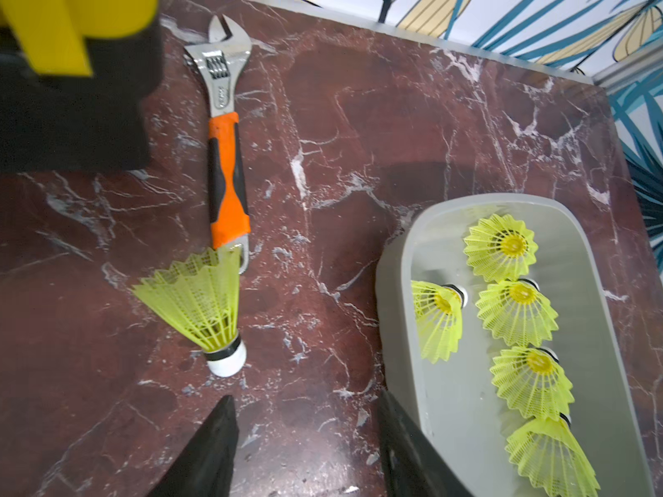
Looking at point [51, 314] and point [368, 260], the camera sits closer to point [51, 314].
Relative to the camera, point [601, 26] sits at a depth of 46 centimetres.
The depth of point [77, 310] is 16 centimetres.
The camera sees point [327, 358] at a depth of 23 centimetres.
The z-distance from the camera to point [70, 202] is 17 centimetres.
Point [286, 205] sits 24 centimetres from the camera.
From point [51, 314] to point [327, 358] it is 19 centimetres.
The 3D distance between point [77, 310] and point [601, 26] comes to 73 centimetres.
